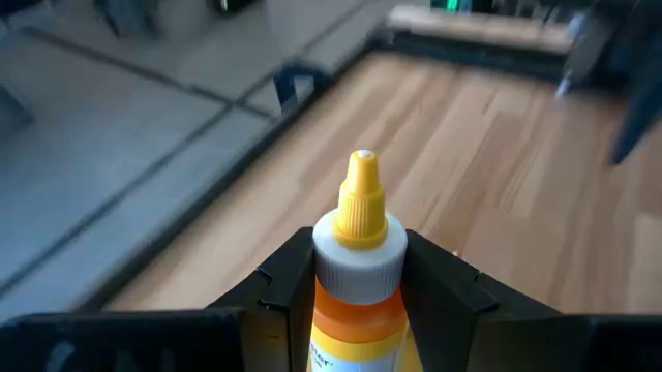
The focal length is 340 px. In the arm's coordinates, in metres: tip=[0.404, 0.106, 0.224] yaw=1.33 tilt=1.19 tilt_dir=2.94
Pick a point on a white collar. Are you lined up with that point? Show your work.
White collar: at (356, 271)
Where the gripper would land if lowered straight down: (364, 247)
Gap right in the image ≈ -0.003 m
Gap up in the image ≈ -0.019 m
Image right, in the arm's axes = (cos(yaw), sin(yaw)) = (cos(1.33), sin(1.33)) = (0.238, 0.971)
Image up, in the arm's axes = (-sin(yaw), cos(yaw)) = (-0.971, 0.238)
Move = gap right × image right + gap up × image up = -0.003 × (0.238, 0.971) + (-0.019) × (-0.971, 0.238) = (0.018, -0.007) m
New position = tip + move = (0.404, 0.106) + (0.018, -0.007) = (0.422, 0.099) m
Distance to move = √(0.018² + (-0.007)²) = 0.019 m
Lined up (within 0.02 m)? 0.019 < 0.02, so yes
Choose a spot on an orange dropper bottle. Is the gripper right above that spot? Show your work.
Orange dropper bottle: at (358, 248)
Where the gripper would land if lowered straight down: (364, 247)
Gap right in the image ≈ -0.002 m
Gap up in the image ≈ -0.014 m
Image right, in the arm's axes = (cos(yaw), sin(yaw)) = (cos(1.33), sin(1.33)) = (0.238, 0.971)
Image up, in the arm's axes = (-sin(yaw), cos(yaw)) = (-0.971, 0.238)
Move = gap right × image right + gap up × image up = -0.002 × (0.238, 0.971) + (-0.014) × (-0.971, 0.238) = (0.013, -0.005) m
New position = tip + move = (0.404, 0.106) + (0.013, -0.005) = (0.417, 0.101) m
Distance to move = √(0.013² + (-0.005)²) = 0.014 m
Lined up (within 0.02 m)? 0.014 < 0.02, so yes
